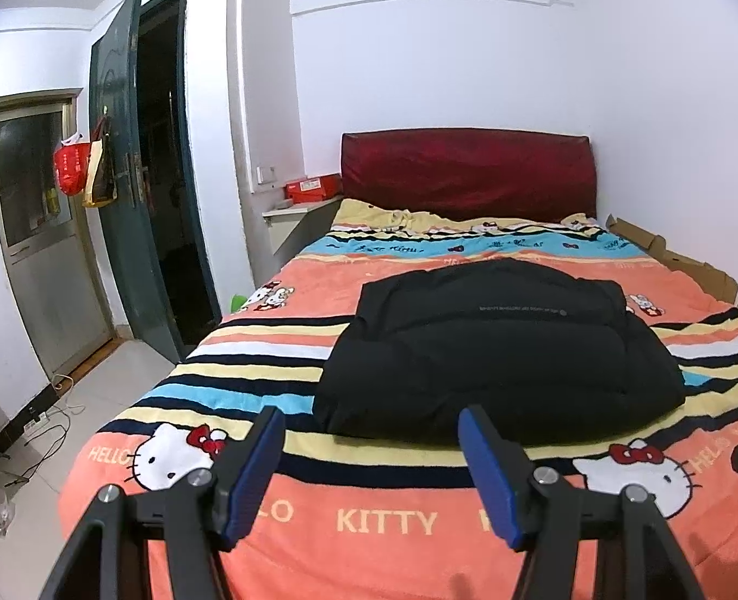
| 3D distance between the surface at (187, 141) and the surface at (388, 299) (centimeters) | 139 |
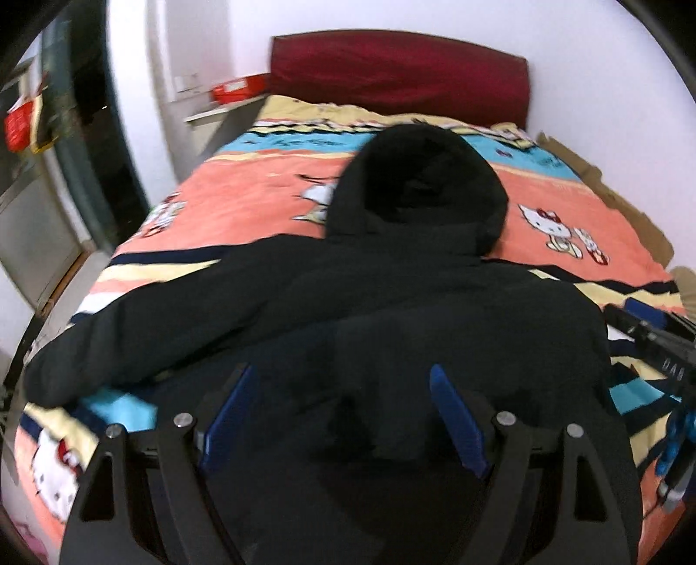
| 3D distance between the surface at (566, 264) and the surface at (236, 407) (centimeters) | 58 |
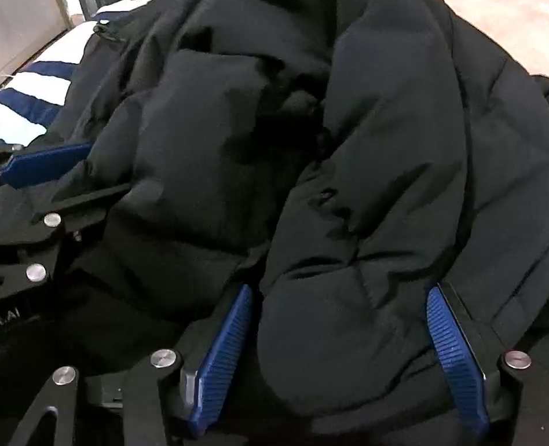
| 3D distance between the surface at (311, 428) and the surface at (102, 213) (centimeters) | 12 |
